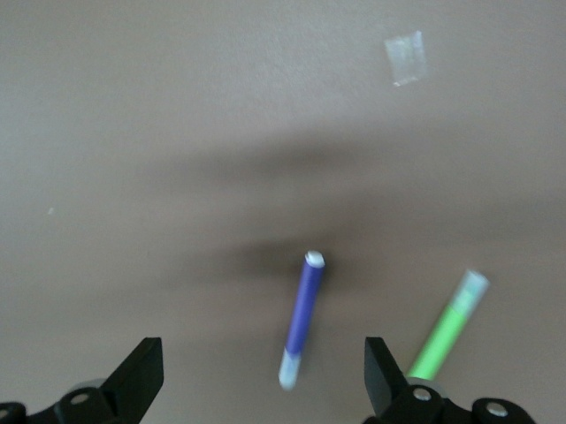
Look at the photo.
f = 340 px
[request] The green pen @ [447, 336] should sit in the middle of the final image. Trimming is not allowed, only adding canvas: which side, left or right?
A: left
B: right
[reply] B
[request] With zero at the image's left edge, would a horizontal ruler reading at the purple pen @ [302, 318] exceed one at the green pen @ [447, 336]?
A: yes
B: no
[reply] B
